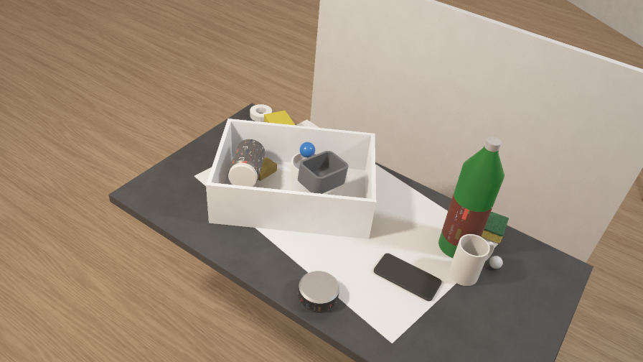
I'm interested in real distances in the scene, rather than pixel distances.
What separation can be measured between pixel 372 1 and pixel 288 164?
596 mm

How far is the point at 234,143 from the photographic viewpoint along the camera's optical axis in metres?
1.468

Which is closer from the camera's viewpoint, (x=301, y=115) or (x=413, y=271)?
(x=413, y=271)

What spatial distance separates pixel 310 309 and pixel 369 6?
99.7 centimetres

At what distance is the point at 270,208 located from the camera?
1.267m

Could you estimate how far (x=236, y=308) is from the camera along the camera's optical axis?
1927 mm

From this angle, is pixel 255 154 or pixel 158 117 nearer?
pixel 255 154

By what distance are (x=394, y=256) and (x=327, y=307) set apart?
217 mm

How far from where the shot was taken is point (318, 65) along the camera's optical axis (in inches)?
76.71

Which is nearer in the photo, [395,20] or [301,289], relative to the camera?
[301,289]

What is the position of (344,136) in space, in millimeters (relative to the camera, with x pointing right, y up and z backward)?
(60, 114, -1432)

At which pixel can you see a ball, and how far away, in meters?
(307,149), 1.365 meters

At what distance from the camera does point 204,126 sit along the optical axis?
2.705 meters

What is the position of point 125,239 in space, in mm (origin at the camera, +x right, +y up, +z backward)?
(-750, -224, -2122)

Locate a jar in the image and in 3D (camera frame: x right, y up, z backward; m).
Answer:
(247, 163), at (-0.176, 0.042, -1.315)

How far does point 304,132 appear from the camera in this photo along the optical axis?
4.695 ft

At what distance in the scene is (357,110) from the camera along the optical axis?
1.954 meters

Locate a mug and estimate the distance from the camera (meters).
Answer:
(468,263), 1.184 meters

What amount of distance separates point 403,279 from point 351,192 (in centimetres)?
29.9

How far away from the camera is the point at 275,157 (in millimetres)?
1491
